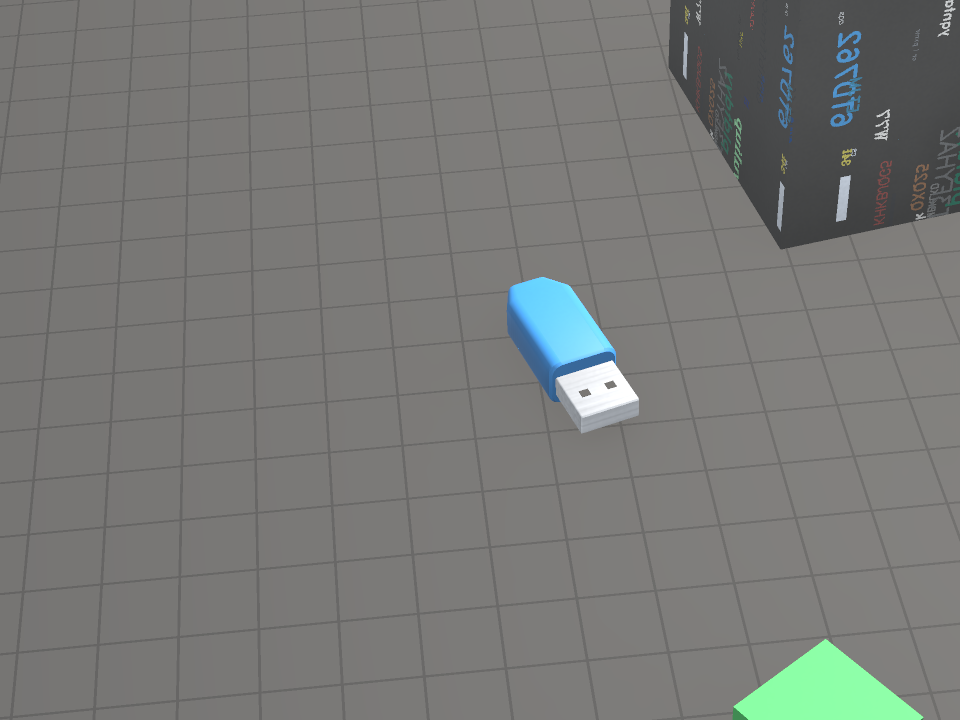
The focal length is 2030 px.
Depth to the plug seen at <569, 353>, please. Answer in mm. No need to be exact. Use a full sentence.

The distance from the camera to the plug seen at <569, 353> is 385 millimeters.

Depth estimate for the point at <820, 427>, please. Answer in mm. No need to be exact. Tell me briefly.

The scene depth at the point at <820, 427> is 383 millimeters.

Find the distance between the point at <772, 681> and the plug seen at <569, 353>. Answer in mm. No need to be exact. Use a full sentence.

distance from the point at <772, 681> to the plug seen at <569, 353> is roughly 92 millimeters

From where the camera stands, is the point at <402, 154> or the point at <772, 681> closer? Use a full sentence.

Between the point at <402, 154> and the point at <772, 681>, the one that comes first in depth is the point at <772, 681>.

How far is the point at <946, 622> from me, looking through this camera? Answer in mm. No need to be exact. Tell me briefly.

The point at <946, 622> sits 347 millimeters from the camera.

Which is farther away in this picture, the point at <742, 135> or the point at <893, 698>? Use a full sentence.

Of the two, the point at <742, 135> and the point at <893, 698>, the farther is the point at <742, 135>.

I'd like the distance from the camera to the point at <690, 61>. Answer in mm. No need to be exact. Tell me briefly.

The scene depth at the point at <690, 61> is 453 millimeters.

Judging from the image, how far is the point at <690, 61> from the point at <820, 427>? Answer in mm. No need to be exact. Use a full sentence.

In the real scene, the point at <690, 61> and the point at <820, 427> are separated by 107 millimeters, point to point.

